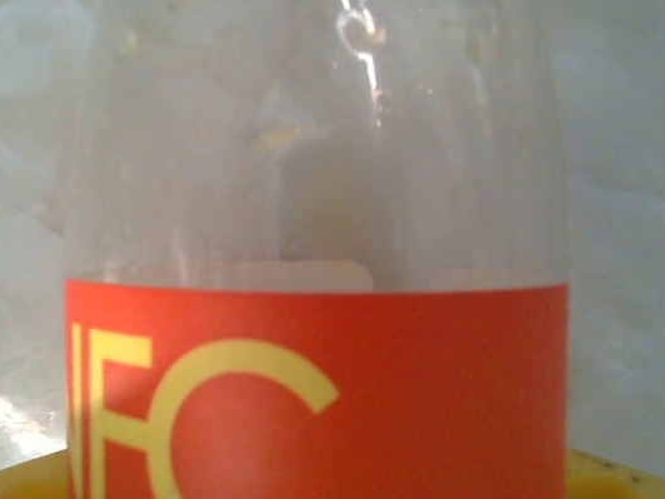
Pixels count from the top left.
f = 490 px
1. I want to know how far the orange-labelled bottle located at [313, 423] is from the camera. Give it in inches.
1.7 in
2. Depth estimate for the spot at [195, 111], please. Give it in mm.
99 mm
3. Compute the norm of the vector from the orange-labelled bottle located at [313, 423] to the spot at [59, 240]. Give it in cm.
8.1 cm
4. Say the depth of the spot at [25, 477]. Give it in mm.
68 mm
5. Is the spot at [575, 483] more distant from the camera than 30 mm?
yes
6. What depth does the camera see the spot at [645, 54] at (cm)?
9.9 cm
